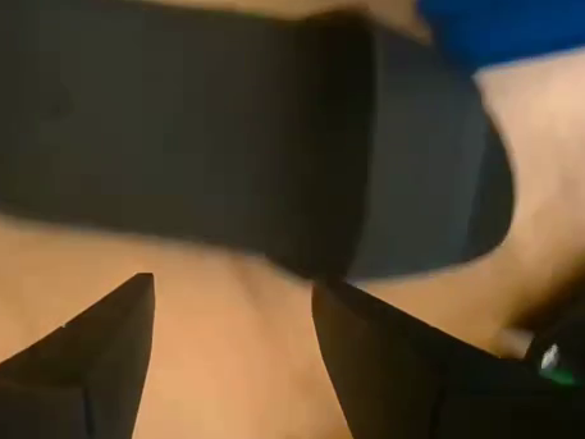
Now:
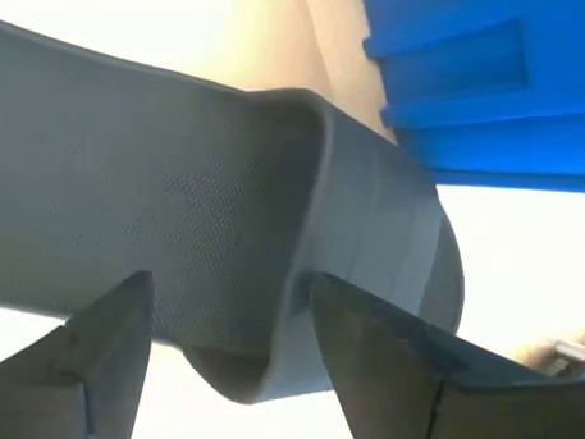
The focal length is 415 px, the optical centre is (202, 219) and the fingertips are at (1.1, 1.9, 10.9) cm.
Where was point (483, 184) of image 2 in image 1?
[524, 59]
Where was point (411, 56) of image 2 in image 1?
out of view
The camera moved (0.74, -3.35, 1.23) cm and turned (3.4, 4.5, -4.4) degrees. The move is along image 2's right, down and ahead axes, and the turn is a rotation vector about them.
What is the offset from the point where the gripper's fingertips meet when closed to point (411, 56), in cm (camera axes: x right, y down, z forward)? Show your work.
In image 1: out of view, so can't triangulate
Depth by eye ≈ 16.6 cm
Right of the camera ≈ 8.5 cm
Down from the camera ≈ -6.6 cm
Offset = (right, down, depth) - fingertips = (8.5, -6.6, 16.6) - (1.1, 1.9, 10.9) = (7.4, -8.5, 5.7) cm
Between the fingers? no
